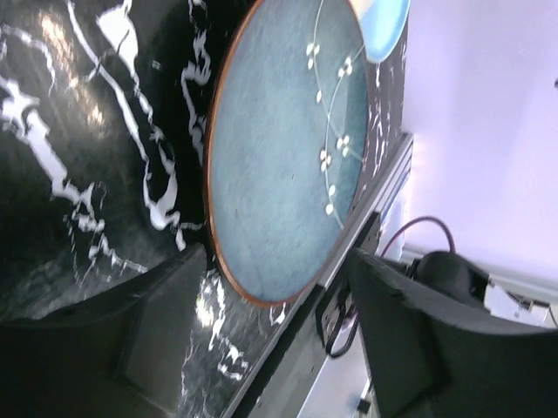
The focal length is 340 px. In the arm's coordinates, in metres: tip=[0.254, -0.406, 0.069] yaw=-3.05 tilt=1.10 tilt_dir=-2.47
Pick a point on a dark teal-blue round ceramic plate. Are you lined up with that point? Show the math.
Dark teal-blue round ceramic plate: pixel (285, 147)
Where the gripper would land, going straight down: (218, 239)
Gap right in the image ≈ 0.091 m
Gap up in the image ≈ 0.030 m
Image right, in the arm's axes = (cos(yaw), sin(yaw)) = (cos(-3.05), sin(-3.05)) = (-0.996, -0.091)
Image up, in the arm's axes = (-sin(yaw), cos(yaw)) = (0.091, -0.996)
Move = gap right × image right + gap up × image up = 0.091 × (-0.996, -0.091) + 0.030 × (0.091, -0.996) = (-0.088, -0.038) m
Target = tip + move = (0.254, -0.406) + (-0.088, -0.038) = (0.166, -0.444) m
Length of the move = √((-0.088)² + (-0.038)²) = 0.096 m
Lined up (within 0.02 m)? 0.096 ≥ 0.02, so no
